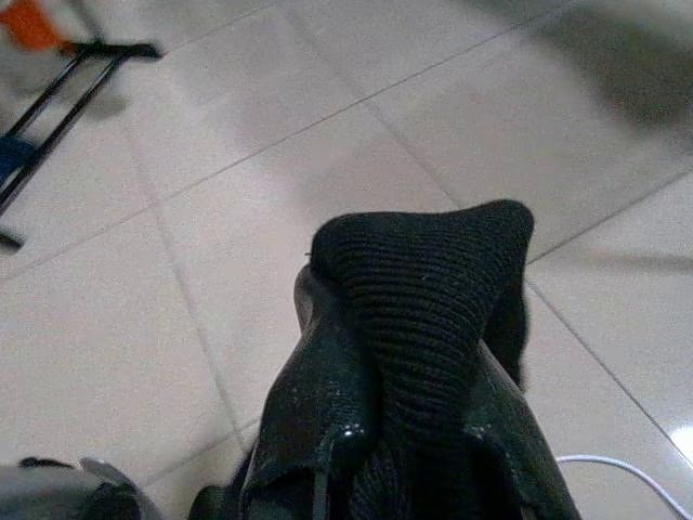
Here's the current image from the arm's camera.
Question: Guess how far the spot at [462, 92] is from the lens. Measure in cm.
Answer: Looking through the camera, the spot at [462, 92] is about 100.9cm away.

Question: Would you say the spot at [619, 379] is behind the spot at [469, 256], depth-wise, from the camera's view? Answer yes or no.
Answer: yes

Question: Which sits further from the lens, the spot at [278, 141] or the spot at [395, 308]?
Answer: When the spot at [395, 308] and the spot at [278, 141] are compared by camera distance, the farther is the spot at [278, 141].

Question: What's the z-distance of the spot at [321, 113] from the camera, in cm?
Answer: The depth of the spot at [321, 113] is 105.2cm.

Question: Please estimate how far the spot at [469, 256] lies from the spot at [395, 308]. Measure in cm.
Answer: The spot at [469, 256] and the spot at [395, 308] sit about 1.6cm from each other.

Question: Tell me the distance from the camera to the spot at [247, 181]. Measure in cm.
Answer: By my estimate, the spot at [247, 181] is 98.6cm from the camera.

